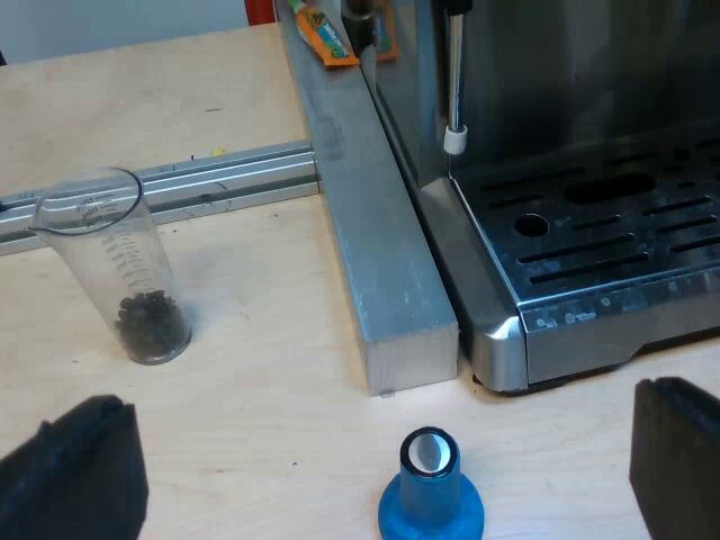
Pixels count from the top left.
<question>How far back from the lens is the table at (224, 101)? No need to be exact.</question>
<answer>60 cm.</answer>
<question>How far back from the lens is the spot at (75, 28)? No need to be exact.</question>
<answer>109 cm.</answer>
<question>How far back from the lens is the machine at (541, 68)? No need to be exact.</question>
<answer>38 cm.</answer>
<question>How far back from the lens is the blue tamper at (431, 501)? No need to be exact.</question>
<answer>29 cm.</answer>
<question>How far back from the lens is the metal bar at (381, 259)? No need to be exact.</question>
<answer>39 cm.</answer>
